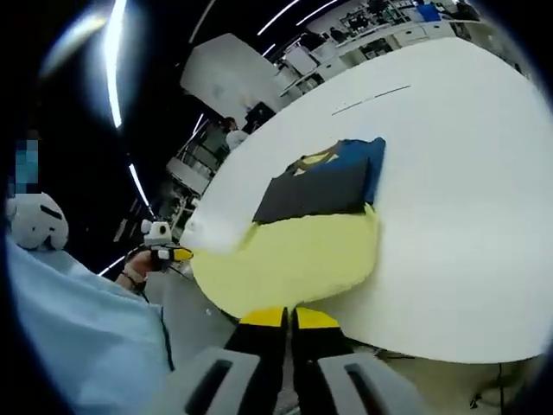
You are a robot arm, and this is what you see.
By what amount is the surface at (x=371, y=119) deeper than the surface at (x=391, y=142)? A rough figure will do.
3 inches.
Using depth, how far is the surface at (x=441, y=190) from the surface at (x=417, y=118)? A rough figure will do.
8 inches.
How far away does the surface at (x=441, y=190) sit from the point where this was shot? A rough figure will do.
6 inches.
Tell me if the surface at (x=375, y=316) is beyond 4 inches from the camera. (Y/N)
Y.
